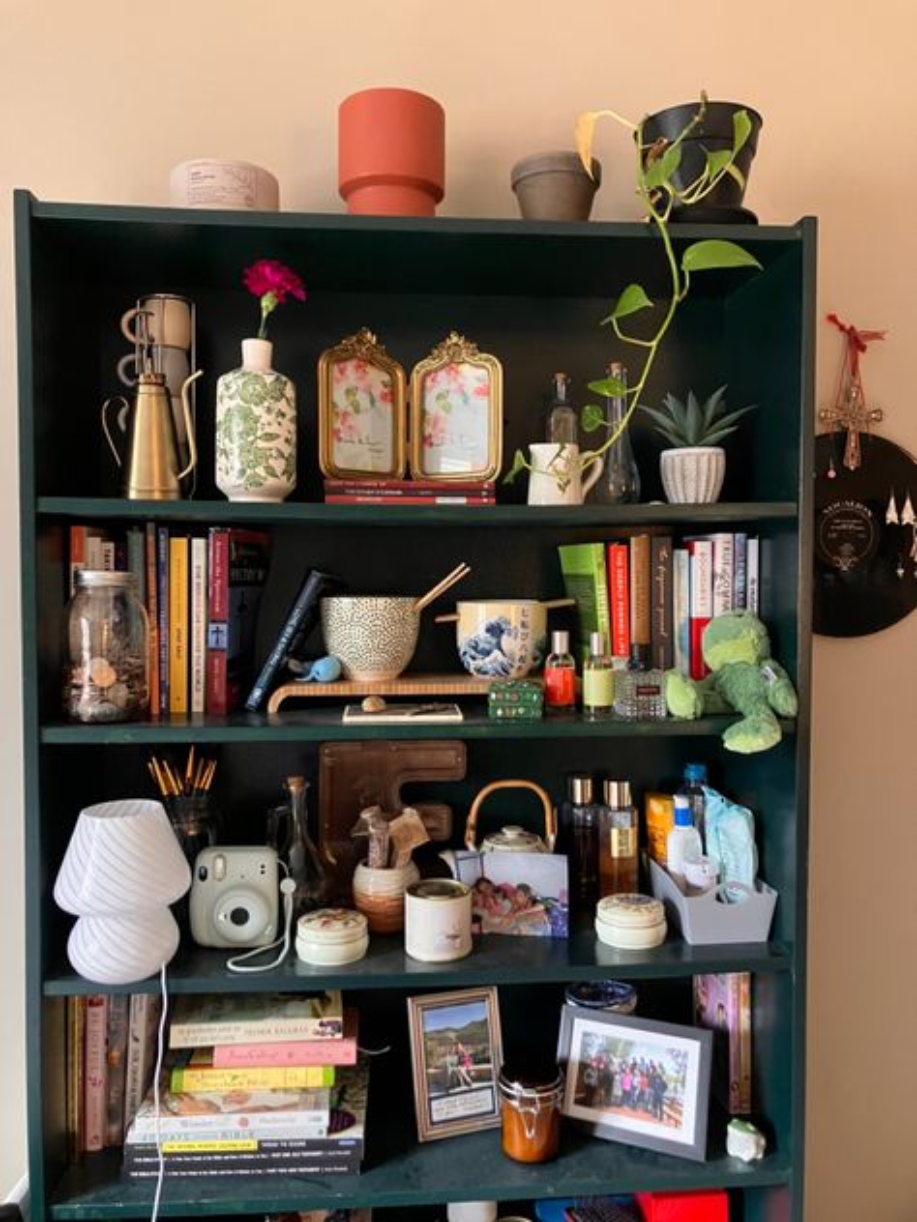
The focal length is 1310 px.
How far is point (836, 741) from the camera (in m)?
1.796
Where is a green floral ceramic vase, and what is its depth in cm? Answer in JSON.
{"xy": [256, 428], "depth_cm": 152.6}
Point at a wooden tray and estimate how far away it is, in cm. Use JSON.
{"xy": [382, 689], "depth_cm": 158.9}
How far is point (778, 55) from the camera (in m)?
1.747
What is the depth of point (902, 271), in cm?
177.5
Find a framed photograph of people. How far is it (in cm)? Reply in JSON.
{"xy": [637, 1079], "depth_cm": 160.0}
